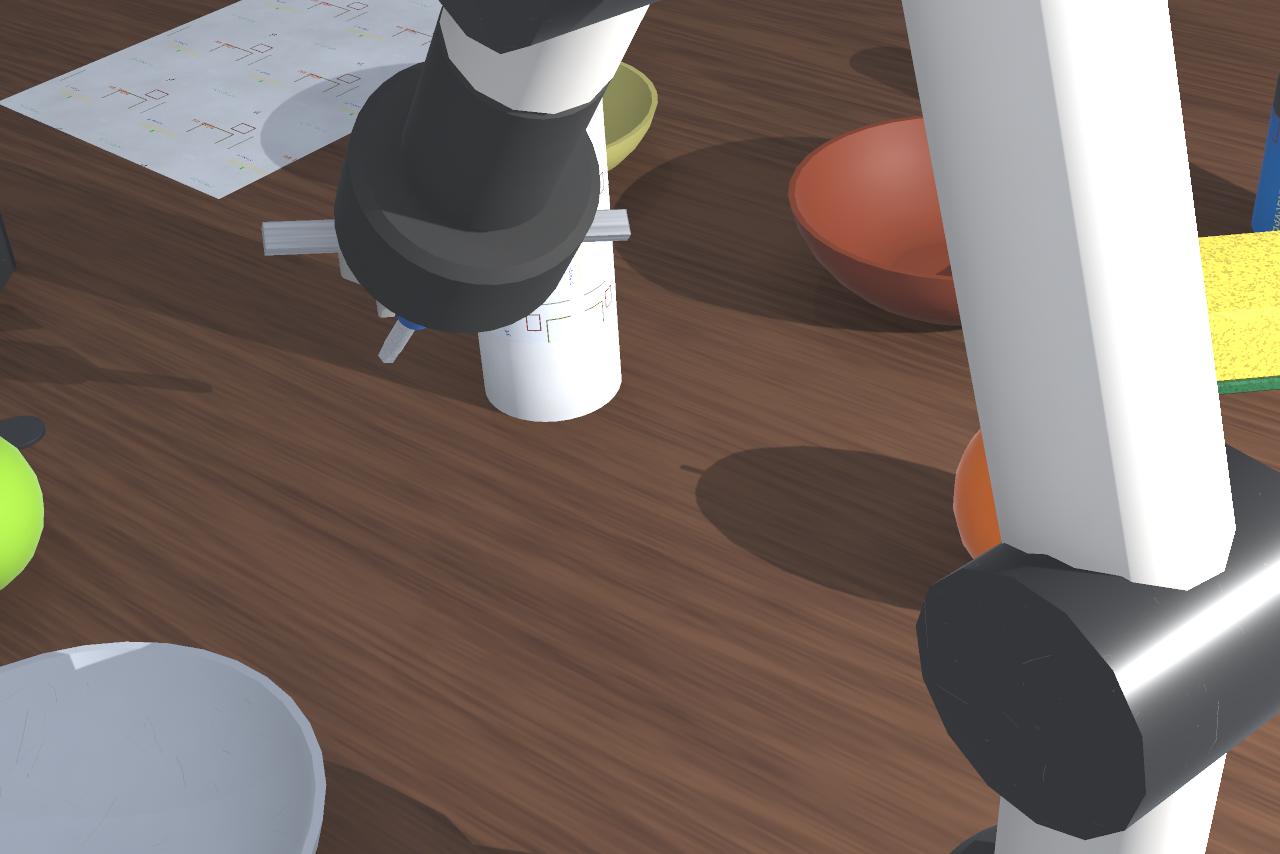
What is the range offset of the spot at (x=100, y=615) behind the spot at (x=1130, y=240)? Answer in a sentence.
The extra depth of the spot at (x=100, y=615) over the spot at (x=1130, y=240) is 30.1 cm.

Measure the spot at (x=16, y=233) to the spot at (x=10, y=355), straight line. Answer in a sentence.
A string stretched from the spot at (x=16, y=233) to the spot at (x=10, y=355) would measure 12.1 cm.

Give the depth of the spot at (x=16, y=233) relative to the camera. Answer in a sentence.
The range from the camera to the spot at (x=16, y=233) is 88.5 cm.

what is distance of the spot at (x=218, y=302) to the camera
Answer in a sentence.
From where the picture was taken, the spot at (x=218, y=302) is about 81.9 cm away.

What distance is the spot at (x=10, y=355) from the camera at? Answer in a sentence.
The estimated depth of the spot at (x=10, y=355) from the camera is 79.0 cm.

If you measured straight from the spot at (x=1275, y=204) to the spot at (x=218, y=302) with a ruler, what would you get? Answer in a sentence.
As the crow flies, the spot at (x=1275, y=204) to the spot at (x=218, y=302) is 49.3 cm.

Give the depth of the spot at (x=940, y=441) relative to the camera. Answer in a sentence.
Relative to the camera, the spot at (x=940, y=441) sits at a depth of 70.0 cm.

